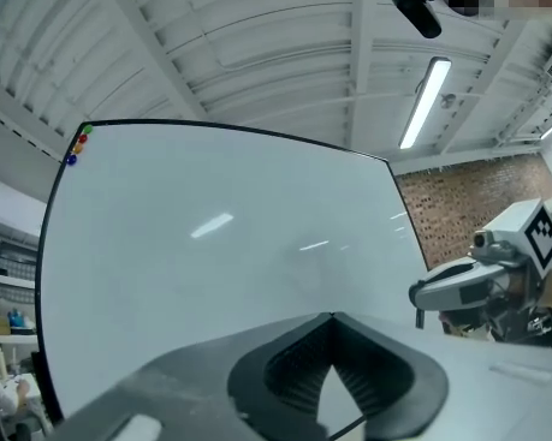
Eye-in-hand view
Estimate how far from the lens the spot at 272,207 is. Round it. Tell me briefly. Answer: The depth of the spot at 272,207 is 48cm.
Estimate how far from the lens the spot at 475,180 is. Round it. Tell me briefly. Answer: The depth of the spot at 475,180 is 170cm.
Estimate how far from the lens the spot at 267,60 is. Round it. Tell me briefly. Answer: The depth of the spot at 267,60 is 120cm.
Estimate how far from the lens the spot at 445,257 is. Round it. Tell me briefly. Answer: The depth of the spot at 445,257 is 173cm.
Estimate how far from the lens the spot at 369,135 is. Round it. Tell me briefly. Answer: The depth of the spot at 369,135 is 196cm.
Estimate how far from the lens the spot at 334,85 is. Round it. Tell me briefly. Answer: The depth of the spot at 334,85 is 141cm.
